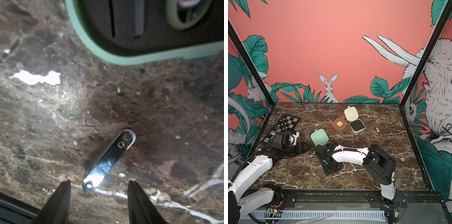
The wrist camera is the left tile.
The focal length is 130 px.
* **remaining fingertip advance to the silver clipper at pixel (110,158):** 0.8 cm.
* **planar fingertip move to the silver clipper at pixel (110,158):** 0.8 cm to the right, 1.8 cm up.
